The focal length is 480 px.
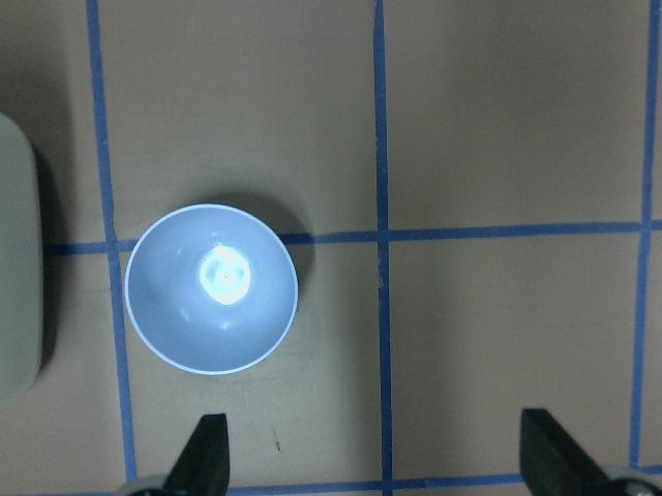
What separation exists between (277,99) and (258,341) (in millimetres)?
204

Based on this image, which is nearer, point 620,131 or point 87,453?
point 620,131

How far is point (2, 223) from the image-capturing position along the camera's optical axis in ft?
1.160

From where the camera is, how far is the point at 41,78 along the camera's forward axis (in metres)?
0.399

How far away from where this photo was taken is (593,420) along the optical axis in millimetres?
468

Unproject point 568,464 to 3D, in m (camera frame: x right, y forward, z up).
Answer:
(0.052, 0.110, -0.050)

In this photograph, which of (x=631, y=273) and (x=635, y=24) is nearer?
(x=635, y=24)

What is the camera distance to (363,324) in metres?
0.445

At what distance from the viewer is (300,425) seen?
0.459 metres

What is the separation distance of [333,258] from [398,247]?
59mm

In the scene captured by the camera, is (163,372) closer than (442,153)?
No

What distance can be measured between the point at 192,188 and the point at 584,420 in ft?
1.405

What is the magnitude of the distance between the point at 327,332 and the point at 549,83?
11.50 inches

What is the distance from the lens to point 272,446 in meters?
0.461

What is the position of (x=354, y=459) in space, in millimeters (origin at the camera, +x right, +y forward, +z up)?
(14, 465, -205)

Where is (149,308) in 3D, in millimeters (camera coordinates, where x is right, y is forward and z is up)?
(-154, 393, -50)

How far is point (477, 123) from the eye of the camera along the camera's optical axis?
1.367 feet

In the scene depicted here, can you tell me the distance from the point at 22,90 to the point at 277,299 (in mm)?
274

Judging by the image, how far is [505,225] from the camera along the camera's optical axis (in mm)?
433

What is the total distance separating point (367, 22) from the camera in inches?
15.72

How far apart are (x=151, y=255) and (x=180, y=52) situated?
0.170m
